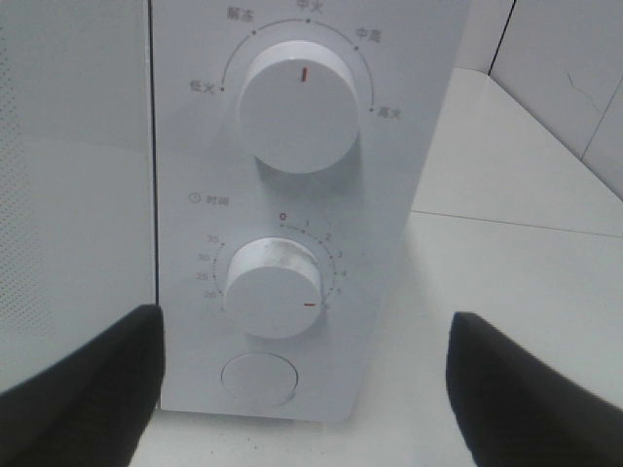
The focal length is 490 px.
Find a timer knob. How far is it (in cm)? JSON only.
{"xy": [274, 287], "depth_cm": 17.4}
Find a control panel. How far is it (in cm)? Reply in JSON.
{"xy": [291, 204], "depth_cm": 17.5}
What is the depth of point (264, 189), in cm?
17.2
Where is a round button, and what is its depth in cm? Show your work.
Position in the image: (258, 378)
Endpoints: (222, 370), (296, 388)
Span in the image = √((296 − 222)² + (388 − 370)²) = 76 px
Actual span ≈ 3.5 cm
Depth = focal length × actual span / span in the image = 490 × 3.5 / 76 = 22.6 cm
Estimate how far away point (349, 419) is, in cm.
26.1
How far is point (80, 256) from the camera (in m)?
0.186
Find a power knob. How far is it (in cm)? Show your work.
Position in the image: (300, 106)
Endpoints: (297, 40), (297, 172)
Span in the image = 172 − 40 = 132 px
Actual span ≈ 3.9 cm
Depth = focal length × actual span / span in the image = 490 × 3.9 / 132 = 14.5 cm
